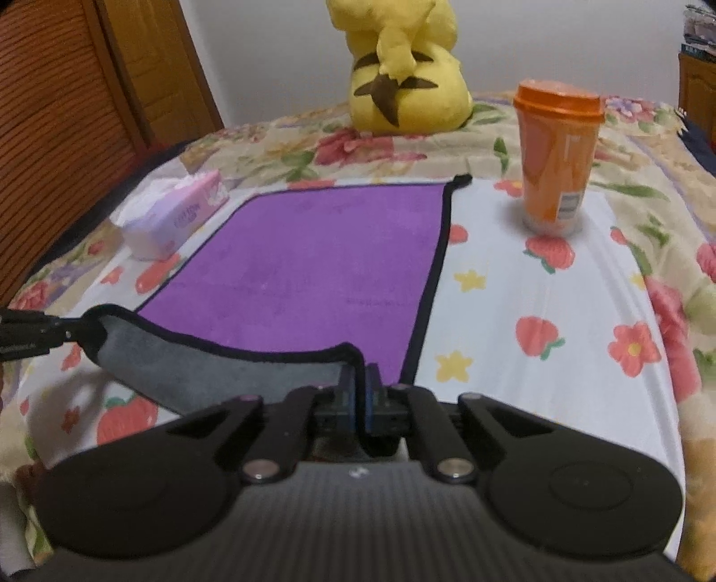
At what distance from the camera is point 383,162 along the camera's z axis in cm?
50.2

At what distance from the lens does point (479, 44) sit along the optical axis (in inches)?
42.98

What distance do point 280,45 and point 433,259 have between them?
1697mm

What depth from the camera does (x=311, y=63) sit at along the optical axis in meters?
1.373

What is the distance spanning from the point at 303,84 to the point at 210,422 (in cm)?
181.6

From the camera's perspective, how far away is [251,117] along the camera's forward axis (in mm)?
1684

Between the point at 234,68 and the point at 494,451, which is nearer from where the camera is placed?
the point at 494,451

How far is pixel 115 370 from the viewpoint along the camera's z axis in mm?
200

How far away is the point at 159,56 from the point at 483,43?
5.294ft

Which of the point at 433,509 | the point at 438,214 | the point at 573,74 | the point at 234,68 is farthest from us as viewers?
the point at 234,68

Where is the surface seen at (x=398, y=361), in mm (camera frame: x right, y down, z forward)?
(25, 44, 209)

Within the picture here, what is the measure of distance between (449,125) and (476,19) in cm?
105.1

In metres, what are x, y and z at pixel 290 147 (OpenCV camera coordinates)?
(-0.161, -0.332, 0.693)

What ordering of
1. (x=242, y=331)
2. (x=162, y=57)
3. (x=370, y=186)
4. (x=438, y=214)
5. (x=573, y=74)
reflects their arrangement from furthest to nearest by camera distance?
(x=162, y=57) → (x=573, y=74) → (x=370, y=186) → (x=438, y=214) → (x=242, y=331)

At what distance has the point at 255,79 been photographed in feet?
4.894

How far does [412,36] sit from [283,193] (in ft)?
1.146

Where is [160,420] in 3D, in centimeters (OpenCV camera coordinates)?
(-14.7, 9.3, 19.8)

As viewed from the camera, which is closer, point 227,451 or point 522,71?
point 227,451

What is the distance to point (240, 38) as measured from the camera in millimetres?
1310

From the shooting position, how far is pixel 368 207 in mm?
358

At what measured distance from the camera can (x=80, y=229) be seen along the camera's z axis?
1.852 ft

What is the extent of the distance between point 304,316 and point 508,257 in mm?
177

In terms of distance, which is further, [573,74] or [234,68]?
[234,68]
